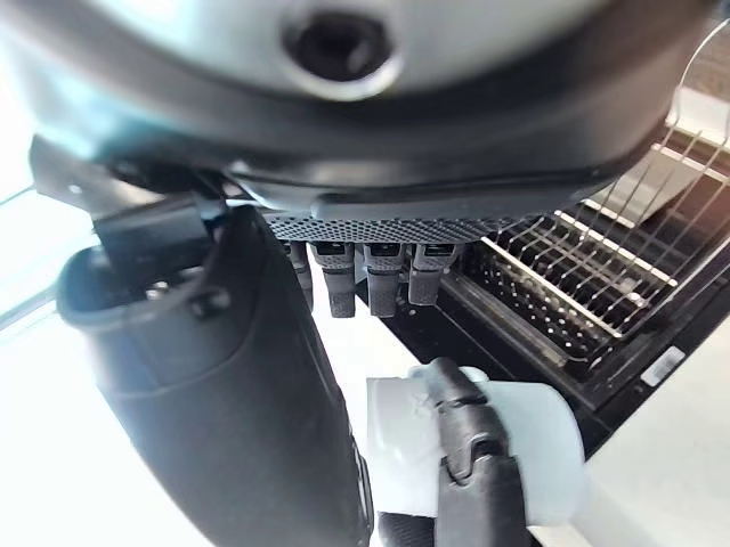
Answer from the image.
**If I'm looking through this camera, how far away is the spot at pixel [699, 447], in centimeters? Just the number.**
31.8

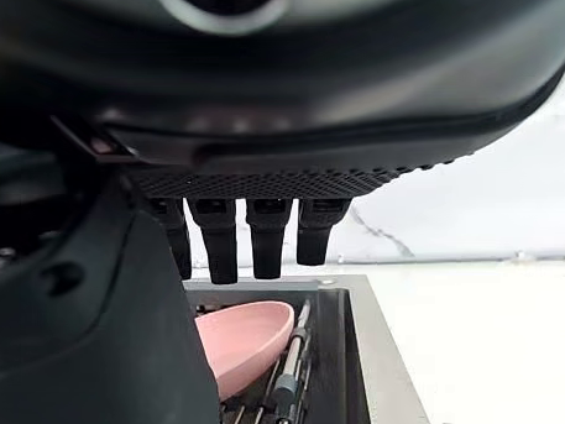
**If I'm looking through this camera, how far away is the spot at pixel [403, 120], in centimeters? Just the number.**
6.7

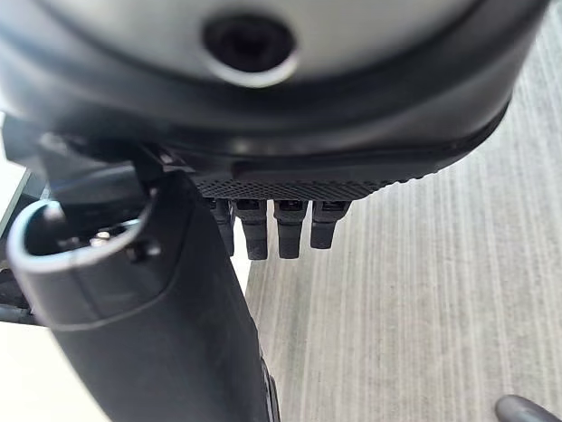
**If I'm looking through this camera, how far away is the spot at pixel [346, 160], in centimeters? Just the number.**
6.6

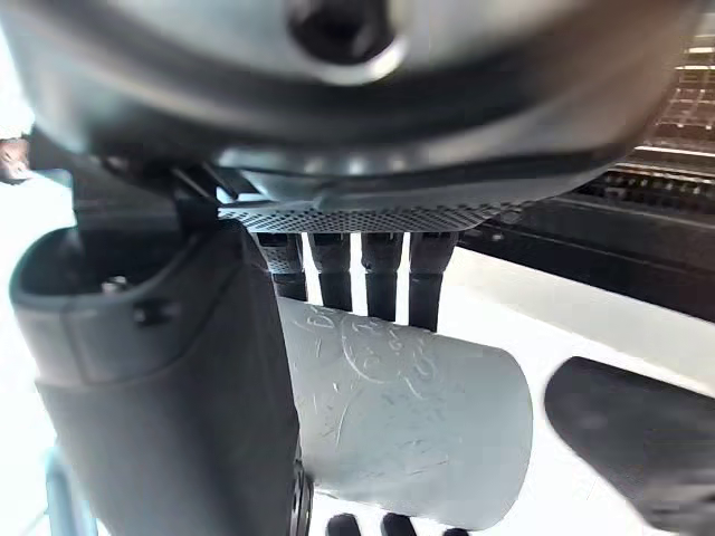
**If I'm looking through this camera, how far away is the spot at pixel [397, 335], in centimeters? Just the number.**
12.1

